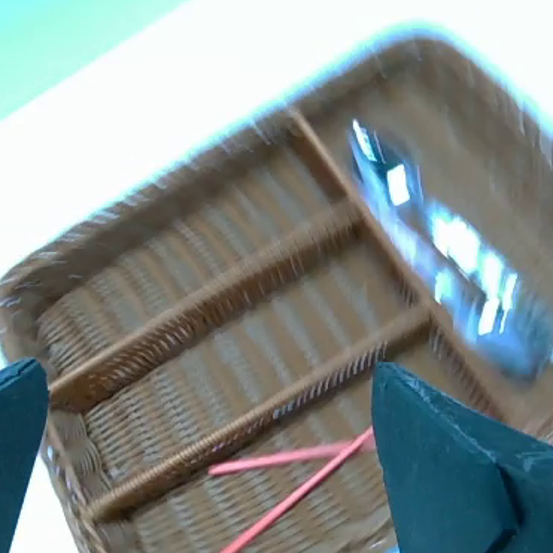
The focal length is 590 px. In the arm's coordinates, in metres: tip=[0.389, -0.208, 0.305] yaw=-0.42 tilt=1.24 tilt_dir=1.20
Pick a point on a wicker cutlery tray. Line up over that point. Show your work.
Wicker cutlery tray: pixel (210, 321)
Spot straight below the gripper: (288, 470)
Offset right in the image: about -0.053 m
Offset up in the image: about 0.108 m
Image right, in the arm's axes = (cos(yaw), sin(yaw)) = (cos(-0.42), sin(-0.42)) = (0.913, -0.408)
Image up, in the arm's axes = (-sin(yaw), cos(yaw)) = (0.408, 0.913)
Move = offset right * image right + offset up * image up = -0.053 * (0.913, -0.408) + 0.108 * (0.408, 0.913) = (-0.004, 0.120) m
New position = tip + move = (0.389, -0.208) + (-0.004, 0.120) = (0.385, -0.088) m
Length of the move = sqrt((-0.004)^2 + 0.120^2) = 0.120 m
Lined up to begin with (within 0.02 m)? 0.120 >= 0.02, so no
